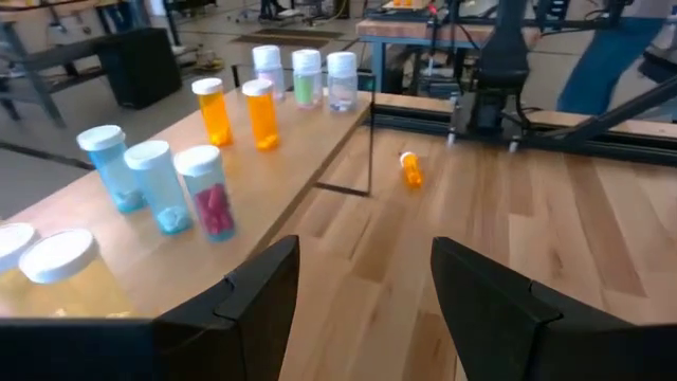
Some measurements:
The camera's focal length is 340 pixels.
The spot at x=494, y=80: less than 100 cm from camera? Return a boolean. True
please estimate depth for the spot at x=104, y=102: 311.0 cm.
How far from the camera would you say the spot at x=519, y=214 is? 47.0 cm.
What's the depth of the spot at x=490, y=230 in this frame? 44.9 cm.
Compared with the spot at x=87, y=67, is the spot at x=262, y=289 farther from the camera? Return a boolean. False
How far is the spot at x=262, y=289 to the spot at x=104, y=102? 382.3 cm.
